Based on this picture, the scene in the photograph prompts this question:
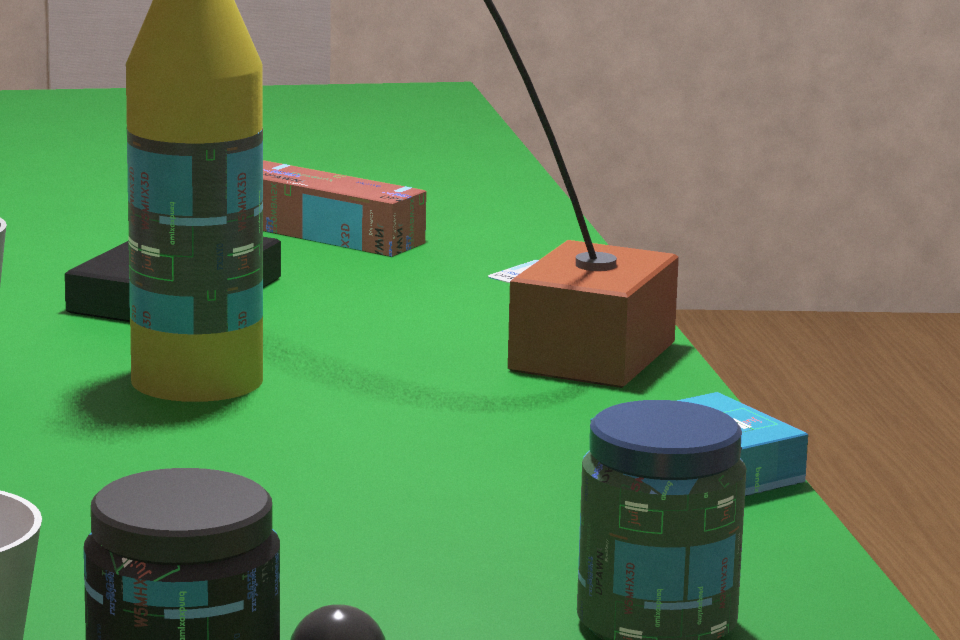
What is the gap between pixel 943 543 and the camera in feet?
11.55

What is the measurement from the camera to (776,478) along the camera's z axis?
1.40 m

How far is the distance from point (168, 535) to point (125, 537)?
0.02 m

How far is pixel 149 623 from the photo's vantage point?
1065 mm

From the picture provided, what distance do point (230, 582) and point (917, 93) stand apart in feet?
11.32

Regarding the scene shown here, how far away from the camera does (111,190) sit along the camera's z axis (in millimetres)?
1945

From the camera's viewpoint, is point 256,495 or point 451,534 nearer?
point 256,495

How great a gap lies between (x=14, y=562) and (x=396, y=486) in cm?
32.0

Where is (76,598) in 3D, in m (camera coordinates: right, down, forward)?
(-0.188, 0.130, 1.244)

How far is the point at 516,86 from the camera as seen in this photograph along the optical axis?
14.311 feet

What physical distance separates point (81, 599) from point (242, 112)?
340 mm

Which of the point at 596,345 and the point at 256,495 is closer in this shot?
the point at 256,495

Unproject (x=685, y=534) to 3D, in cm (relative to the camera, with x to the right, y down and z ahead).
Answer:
(9.1, 9.5, 117.7)

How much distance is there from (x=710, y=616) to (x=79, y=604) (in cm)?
29.2

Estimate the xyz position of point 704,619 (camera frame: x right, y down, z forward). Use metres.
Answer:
(0.100, 0.134, 1.194)

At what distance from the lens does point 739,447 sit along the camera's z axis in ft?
3.91

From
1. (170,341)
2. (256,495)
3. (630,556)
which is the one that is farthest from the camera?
(170,341)

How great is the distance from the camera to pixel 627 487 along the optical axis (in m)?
1.18

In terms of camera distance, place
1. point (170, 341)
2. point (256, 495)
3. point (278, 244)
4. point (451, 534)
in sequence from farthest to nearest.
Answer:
point (278, 244) > point (170, 341) > point (451, 534) > point (256, 495)

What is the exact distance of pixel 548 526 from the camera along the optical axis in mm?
1342

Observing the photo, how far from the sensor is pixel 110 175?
6.514 ft

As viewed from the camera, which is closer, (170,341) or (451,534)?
(451,534)

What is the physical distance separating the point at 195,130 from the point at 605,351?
27.2 cm
